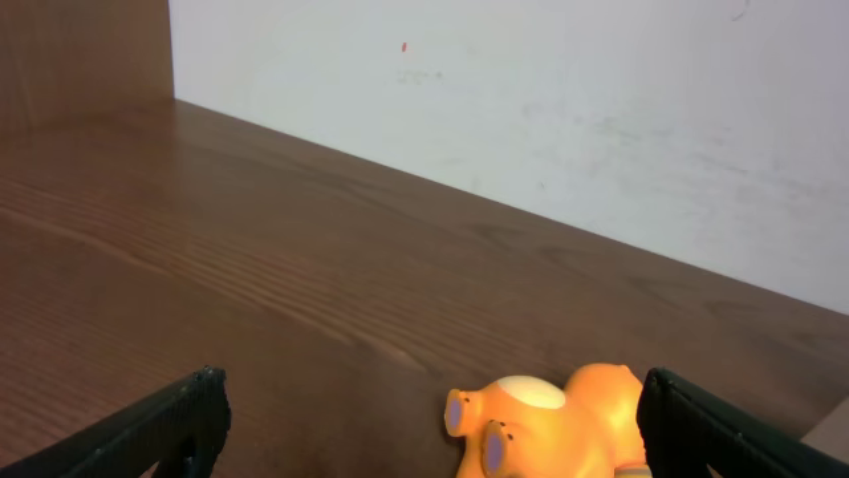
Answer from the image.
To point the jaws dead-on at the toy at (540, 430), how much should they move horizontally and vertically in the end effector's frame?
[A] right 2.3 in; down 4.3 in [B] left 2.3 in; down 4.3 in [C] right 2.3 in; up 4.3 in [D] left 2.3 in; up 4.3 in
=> A
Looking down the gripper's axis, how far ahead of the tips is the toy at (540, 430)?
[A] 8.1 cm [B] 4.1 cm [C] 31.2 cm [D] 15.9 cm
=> A
